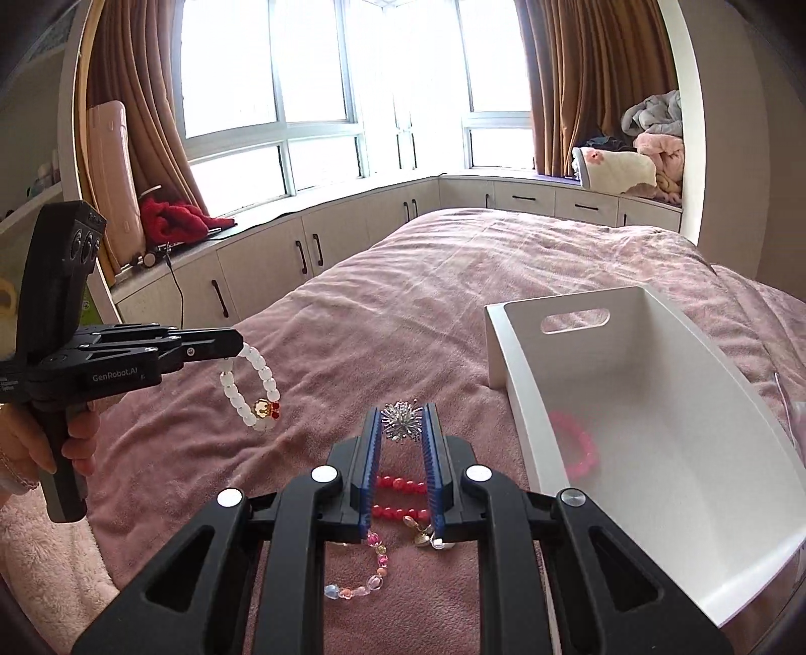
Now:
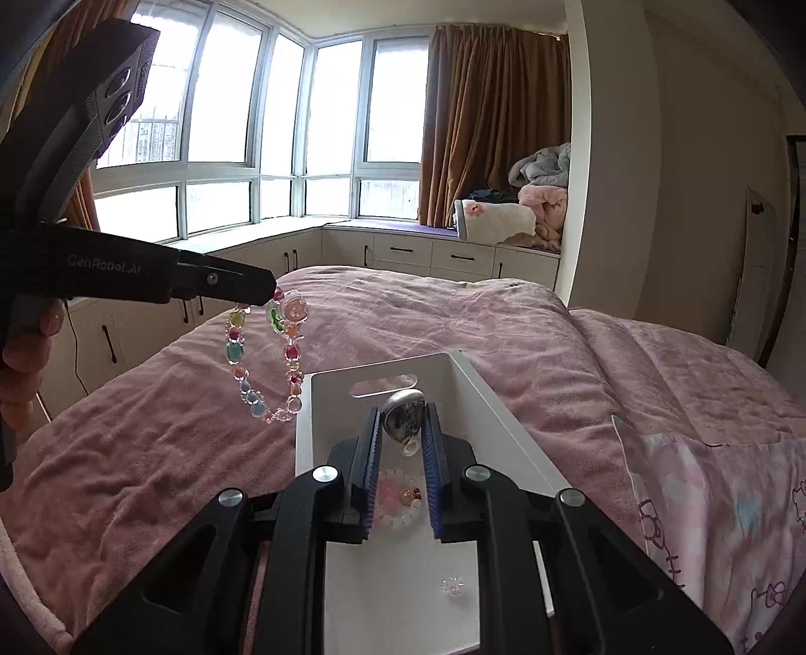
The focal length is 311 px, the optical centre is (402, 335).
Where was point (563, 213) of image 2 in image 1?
[681, 164]
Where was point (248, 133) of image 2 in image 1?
[344, 91]
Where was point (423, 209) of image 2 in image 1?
[540, 158]
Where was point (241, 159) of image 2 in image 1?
[341, 116]
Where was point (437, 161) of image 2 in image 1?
[547, 109]
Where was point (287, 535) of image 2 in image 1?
on the gripper
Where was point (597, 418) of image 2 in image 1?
[763, 374]
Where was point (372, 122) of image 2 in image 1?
[472, 73]
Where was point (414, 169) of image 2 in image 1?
[525, 117]
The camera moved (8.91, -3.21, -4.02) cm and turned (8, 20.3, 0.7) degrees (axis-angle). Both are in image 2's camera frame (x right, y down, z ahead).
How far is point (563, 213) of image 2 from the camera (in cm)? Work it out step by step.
Same point in image 1: (681, 164)
Lens distortion: too large to triangulate
Depth by eye ≈ 146.2 cm
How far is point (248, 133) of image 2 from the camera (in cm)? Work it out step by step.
Same point in image 1: (344, 91)
Lens distortion: too large to triangulate
Depth by eye ≈ 167.9 cm
